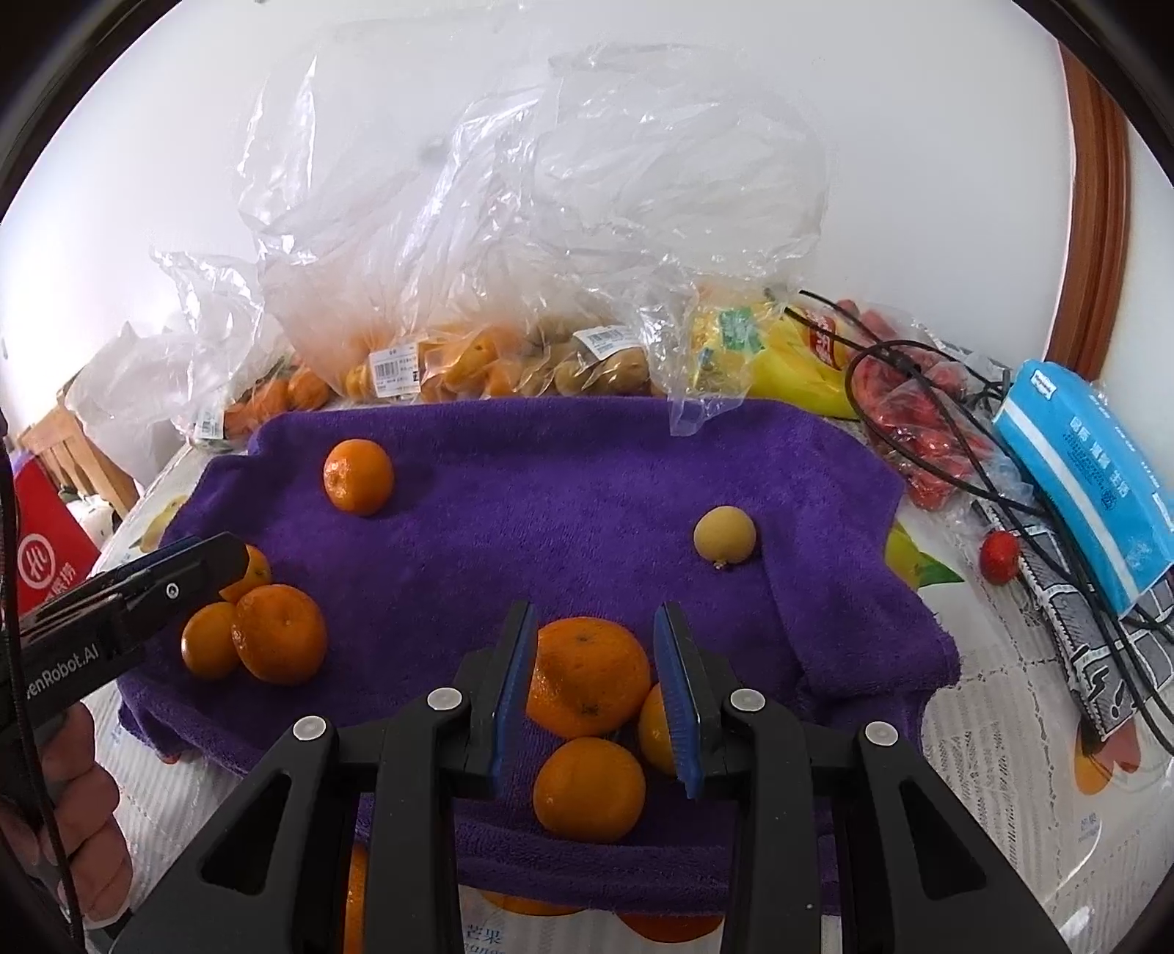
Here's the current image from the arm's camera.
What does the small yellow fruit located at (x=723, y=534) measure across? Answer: 1 inch, roughly.
